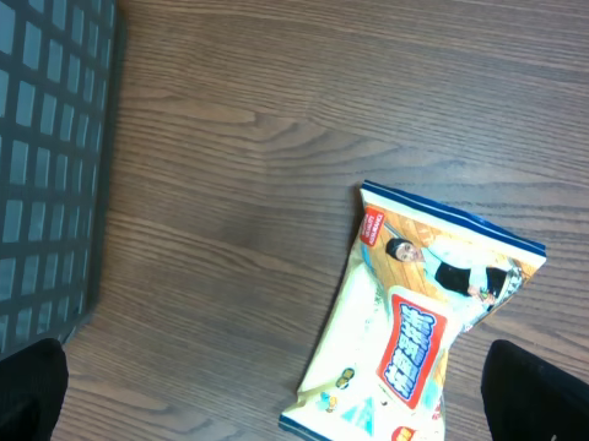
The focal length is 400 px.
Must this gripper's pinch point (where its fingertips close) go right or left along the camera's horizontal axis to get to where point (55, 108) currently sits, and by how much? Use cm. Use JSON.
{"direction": "left", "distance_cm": 15.8}

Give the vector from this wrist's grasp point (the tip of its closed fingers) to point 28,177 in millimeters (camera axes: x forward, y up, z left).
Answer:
(149, 62, 163)

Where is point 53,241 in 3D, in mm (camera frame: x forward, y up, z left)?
(276, -16, 175)

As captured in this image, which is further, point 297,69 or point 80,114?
point 297,69

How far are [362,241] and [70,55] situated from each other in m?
0.265

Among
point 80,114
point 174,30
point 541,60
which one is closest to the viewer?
point 80,114

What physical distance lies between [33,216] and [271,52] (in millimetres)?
244

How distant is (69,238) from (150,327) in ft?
0.391

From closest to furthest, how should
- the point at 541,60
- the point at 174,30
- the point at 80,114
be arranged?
the point at 80,114
the point at 541,60
the point at 174,30

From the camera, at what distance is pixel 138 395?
0.369 m

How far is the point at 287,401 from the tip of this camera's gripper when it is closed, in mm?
291

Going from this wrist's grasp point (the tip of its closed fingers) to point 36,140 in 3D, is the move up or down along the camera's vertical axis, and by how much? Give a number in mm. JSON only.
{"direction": "up", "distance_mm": 86}

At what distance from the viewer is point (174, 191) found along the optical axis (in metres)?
0.371

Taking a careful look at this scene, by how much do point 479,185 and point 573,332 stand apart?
5.55 inches

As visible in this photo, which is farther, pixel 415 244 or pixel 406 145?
pixel 406 145

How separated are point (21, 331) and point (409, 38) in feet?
1.251

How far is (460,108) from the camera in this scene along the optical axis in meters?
0.351

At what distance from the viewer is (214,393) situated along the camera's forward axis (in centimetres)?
36.2

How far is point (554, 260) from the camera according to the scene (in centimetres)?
34.1

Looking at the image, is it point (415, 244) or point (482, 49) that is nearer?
point (415, 244)

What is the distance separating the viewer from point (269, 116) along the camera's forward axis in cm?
36.5

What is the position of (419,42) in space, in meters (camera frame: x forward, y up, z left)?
(0.355, 0.156, -0.108)

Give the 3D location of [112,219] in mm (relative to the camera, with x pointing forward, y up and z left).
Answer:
(375, 1, 177)

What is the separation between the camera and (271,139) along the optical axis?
0.364 m

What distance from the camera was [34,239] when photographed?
255 mm

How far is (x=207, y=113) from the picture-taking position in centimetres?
37.0

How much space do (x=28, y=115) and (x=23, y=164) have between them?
0.031 metres
